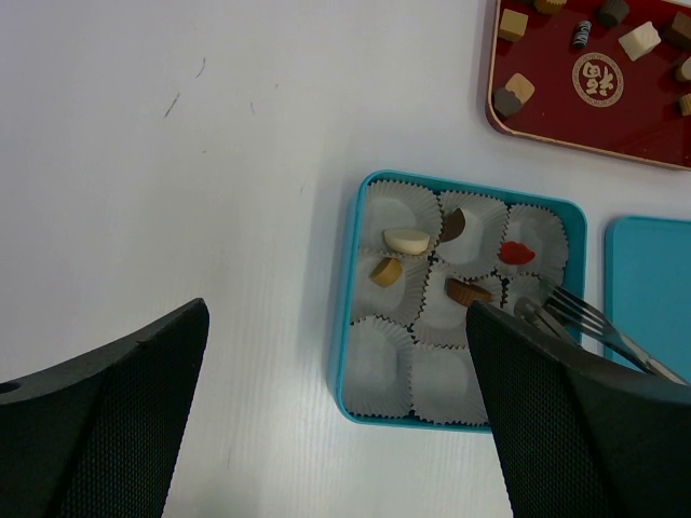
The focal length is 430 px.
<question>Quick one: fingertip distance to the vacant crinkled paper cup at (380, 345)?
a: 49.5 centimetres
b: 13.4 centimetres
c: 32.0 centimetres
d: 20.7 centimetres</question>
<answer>d</answer>
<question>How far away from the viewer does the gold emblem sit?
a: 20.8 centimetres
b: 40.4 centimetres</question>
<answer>b</answer>
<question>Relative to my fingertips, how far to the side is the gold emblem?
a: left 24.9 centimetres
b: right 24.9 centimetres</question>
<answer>b</answer>
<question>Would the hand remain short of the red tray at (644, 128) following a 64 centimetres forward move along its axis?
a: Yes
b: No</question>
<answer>b</answer>
